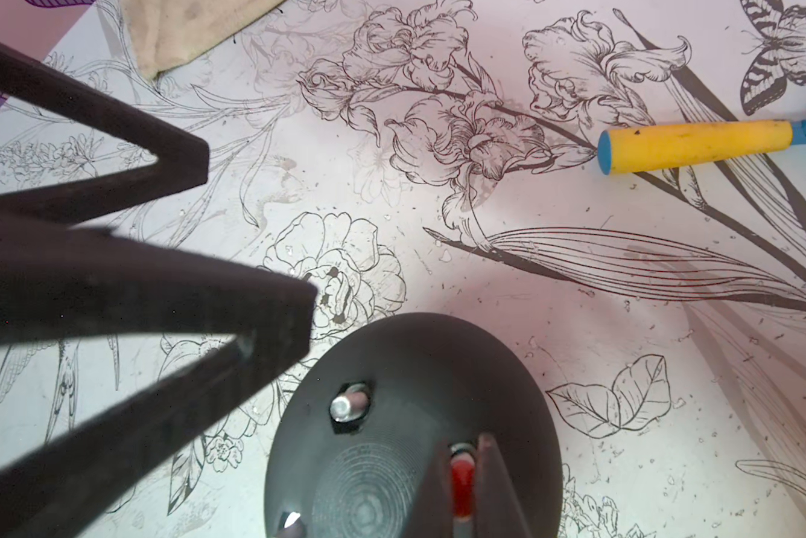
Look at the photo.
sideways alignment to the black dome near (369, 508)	1 in to the left.
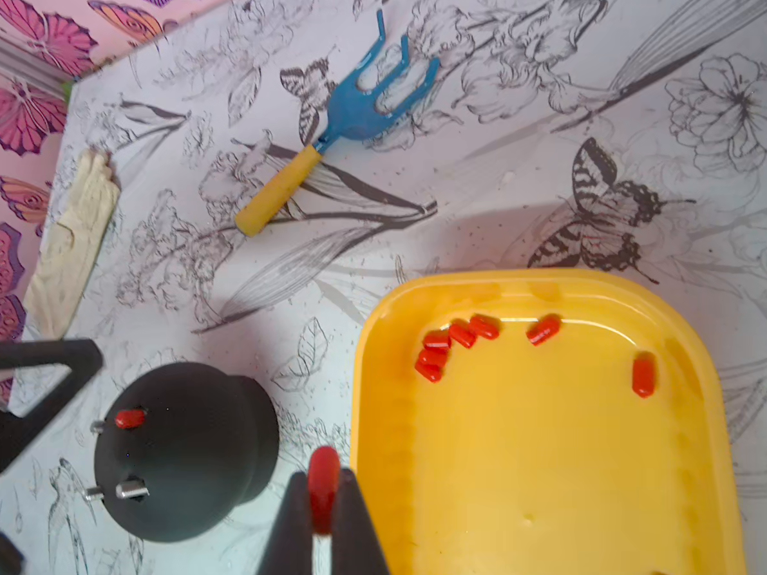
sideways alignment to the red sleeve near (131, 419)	5 in to the left.
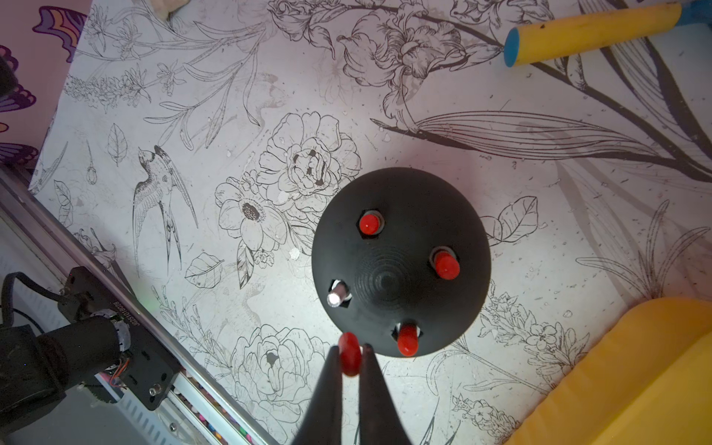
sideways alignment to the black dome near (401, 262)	1 in to the right.
